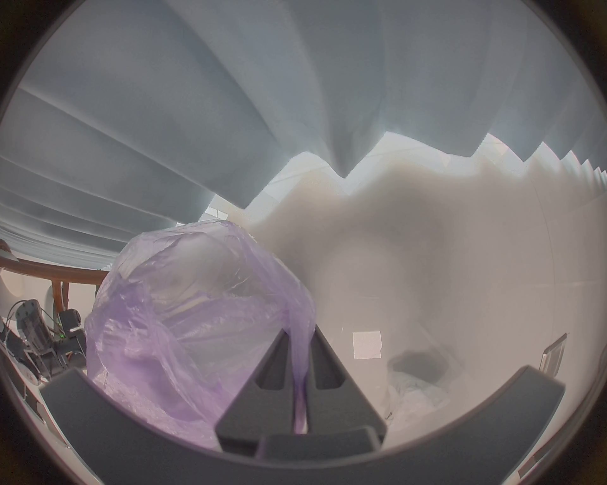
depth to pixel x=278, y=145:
255 millimeters
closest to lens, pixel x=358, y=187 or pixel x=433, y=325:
pixel x=433, y=325
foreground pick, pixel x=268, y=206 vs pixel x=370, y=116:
pixel x=370, y=116
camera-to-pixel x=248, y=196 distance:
295 millimeters
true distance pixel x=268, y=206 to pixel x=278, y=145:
136 millimeters
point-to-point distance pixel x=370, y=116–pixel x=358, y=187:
131 millimeters
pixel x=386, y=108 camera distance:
171 millimeters
